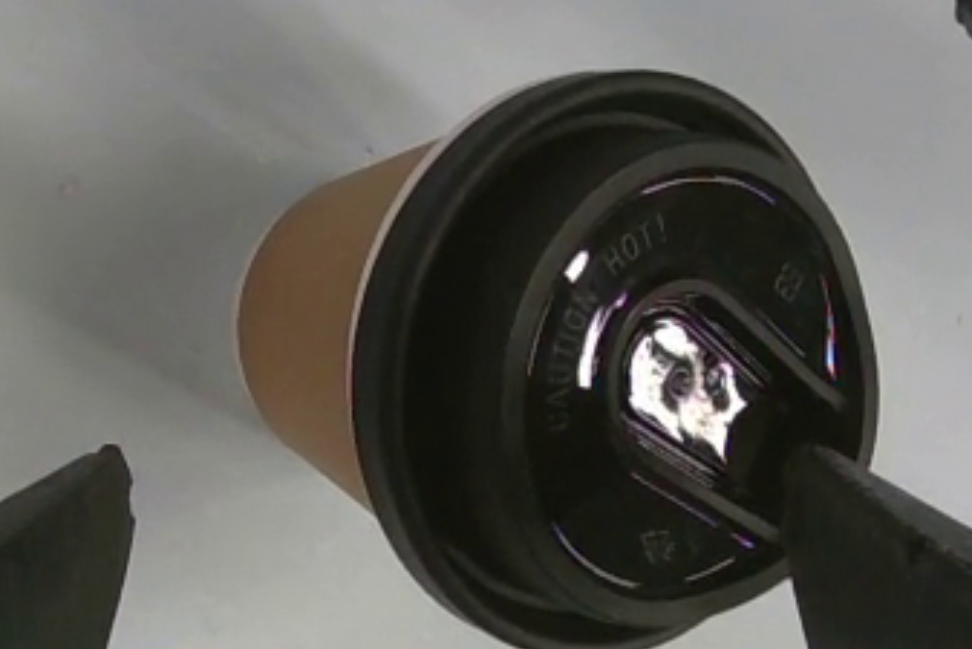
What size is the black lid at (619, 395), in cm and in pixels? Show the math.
True size ≈ 7.8 cm
Edge pixels: (482, 120), (726, 608)
Apparent size = sqrt((726 - 482)^2 + (608 - 120)^2) = 546 px
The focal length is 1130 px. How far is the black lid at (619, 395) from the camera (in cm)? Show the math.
Distance from the camera = focal length * true size / apparent size = 1130 * 7.8 / 546 = 16.1 cm
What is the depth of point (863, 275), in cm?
33.8
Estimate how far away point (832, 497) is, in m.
0.133
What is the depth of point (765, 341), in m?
0.166
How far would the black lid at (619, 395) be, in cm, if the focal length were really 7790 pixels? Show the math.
Distance from the camera = focal length * true size / apparent size = 7790 * 7.8 / 546 = 111.3 cm
